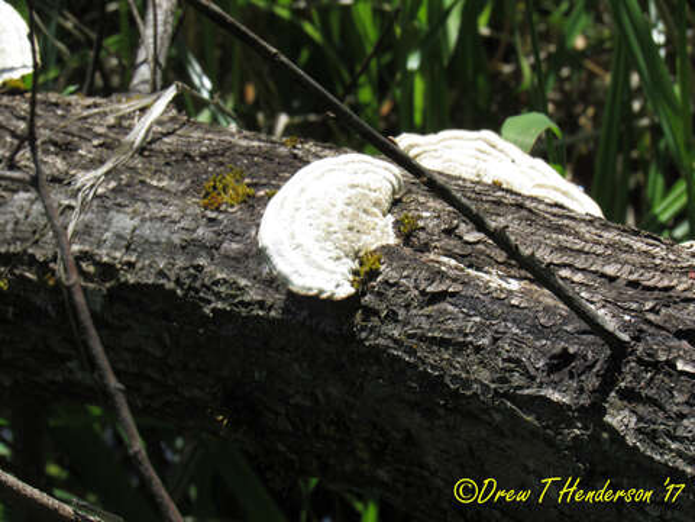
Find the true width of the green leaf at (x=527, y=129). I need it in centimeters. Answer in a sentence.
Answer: The width across the green leaf at (x=527, y=129) works out to 2.5 cm.
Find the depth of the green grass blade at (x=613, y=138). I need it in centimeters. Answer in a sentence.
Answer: Seen from the camera, the green grass blade at (x=613, y=138) lies at a depth of 75.1 cm.
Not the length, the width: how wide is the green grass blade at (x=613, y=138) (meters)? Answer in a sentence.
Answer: The green grass blade at (x=613, y=138) measures 0.014 m across.
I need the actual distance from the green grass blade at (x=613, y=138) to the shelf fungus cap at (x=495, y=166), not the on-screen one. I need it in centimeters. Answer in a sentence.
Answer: The straight-line distance between the green grass blade at (x=613, y=138) and the shelf fungus cap at (x=495, y=166) is 18.2 cm.
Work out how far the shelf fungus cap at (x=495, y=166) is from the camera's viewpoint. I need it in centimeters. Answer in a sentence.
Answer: The shelf fungus cap at (x=495, y=166) has a depth from the camera of 60.7 cm.
